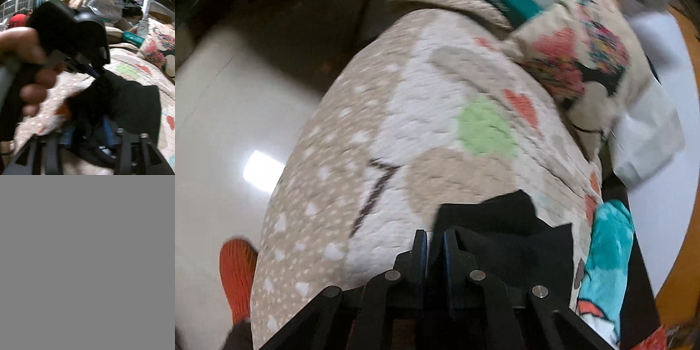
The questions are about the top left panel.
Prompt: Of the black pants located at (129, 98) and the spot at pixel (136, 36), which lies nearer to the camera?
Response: the black pants located at (129, 98)

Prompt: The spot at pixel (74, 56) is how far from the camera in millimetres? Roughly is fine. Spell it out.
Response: ninety-seven millimetres

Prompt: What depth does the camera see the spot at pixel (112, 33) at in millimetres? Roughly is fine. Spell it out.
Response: four hundred forty millimetres

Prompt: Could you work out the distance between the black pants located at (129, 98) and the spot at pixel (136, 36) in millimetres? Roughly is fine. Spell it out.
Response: five hundred sixty-nine millimetres

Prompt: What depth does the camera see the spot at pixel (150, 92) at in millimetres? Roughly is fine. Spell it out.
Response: one hundred forty-eight millimetres

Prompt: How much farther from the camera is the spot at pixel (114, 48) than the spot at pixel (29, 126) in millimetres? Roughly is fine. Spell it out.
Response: three hundred eighteen millimetres

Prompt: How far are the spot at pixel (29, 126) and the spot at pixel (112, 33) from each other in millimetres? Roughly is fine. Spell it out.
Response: six hundred eleven millimetres

